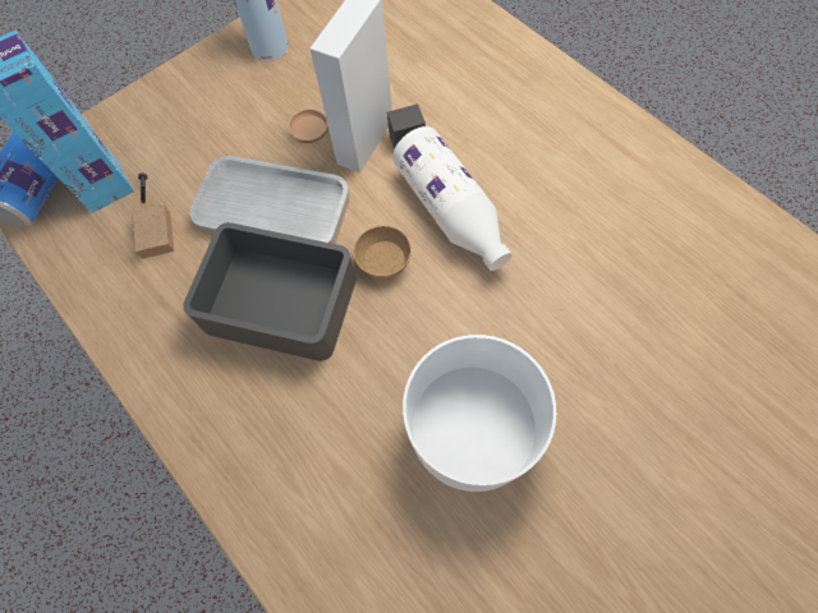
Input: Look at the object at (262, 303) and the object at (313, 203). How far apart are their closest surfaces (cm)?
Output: 0.8 centimeters.
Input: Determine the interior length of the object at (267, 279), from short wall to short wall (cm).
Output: 14.3 centimeters.
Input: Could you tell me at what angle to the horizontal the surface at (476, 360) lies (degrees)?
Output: 86 deg.
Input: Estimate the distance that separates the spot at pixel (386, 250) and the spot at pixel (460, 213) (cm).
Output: 10.4 centimeters.
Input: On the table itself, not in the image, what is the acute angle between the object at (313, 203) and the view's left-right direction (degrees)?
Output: 14 deg.
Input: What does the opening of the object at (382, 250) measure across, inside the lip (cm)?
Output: 6.4 centimeters.
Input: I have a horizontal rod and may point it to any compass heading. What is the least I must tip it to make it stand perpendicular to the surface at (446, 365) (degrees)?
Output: 4 deg.
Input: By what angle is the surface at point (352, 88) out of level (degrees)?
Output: 90 deg.
